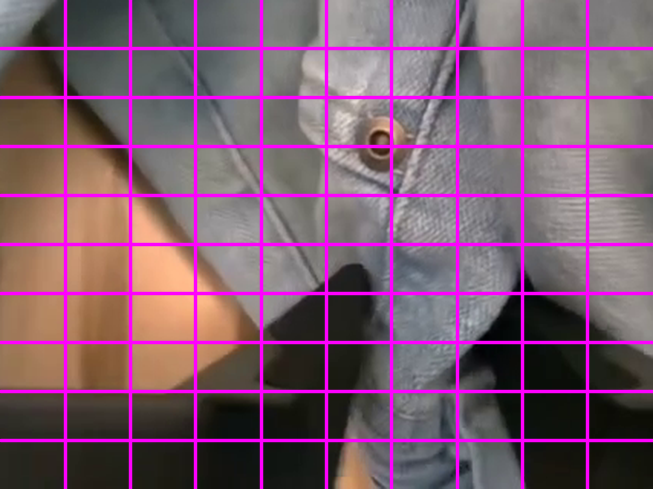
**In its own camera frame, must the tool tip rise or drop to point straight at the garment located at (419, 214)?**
Up

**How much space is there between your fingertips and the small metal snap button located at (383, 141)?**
3.9 centimetres

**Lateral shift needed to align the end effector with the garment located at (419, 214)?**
0.3 centimetres to the left

